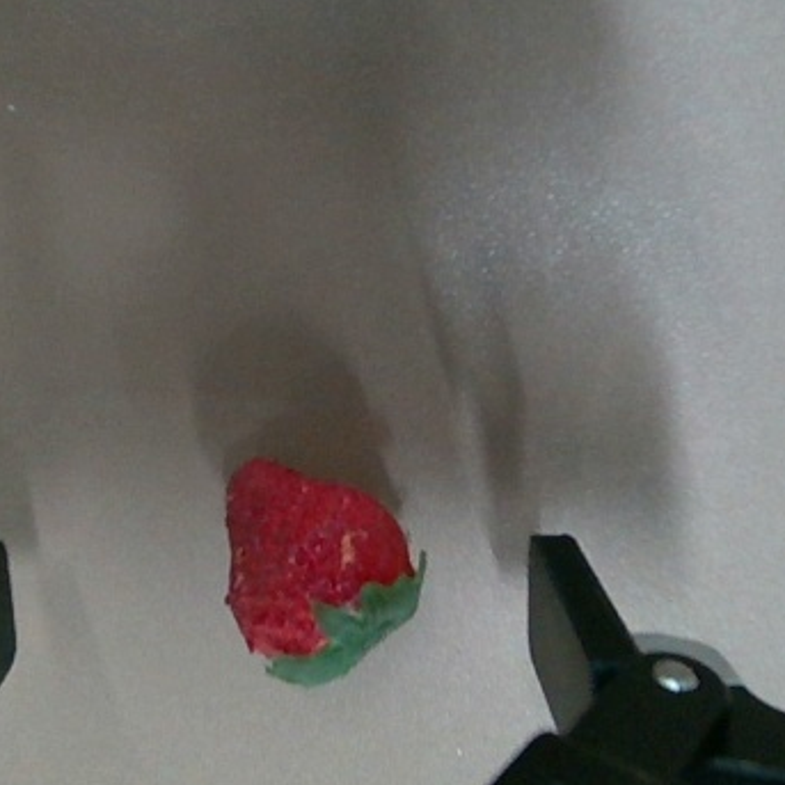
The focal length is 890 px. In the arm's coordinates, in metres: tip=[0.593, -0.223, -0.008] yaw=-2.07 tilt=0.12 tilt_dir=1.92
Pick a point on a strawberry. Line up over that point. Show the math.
Strawberry: pixel (321, 580)
Spot straight below the gripper: (272, 598)
Error right in the image ≈ 0.012 m
Error up in the image ≈ 0.022 m
Image right, in the arm's axes = (cos(yaw), sin(yaw)) = (cos(-2.07), sin(-2.07)) = (-0.479, -0.878)
Image up, in the arm's axes = (-sin(yaw), cos(yaw)) = (0.878, -0.479)
Move = error right × image right + error up × image up = 0.012 × (-0.479, -0.878) + 0.022 × (0.878, -0.479) = (0.014, -0.021) m
New position = tip + move = (0.593, -0.223) + (0.014, -0.021) = (0.607, -0.244) m
Distance to move = √(0.014² + (-0.021)²) = 0.025 m
Lined up to begin with (within 0.02 m)? 0.025 ≥ 0.02, so no
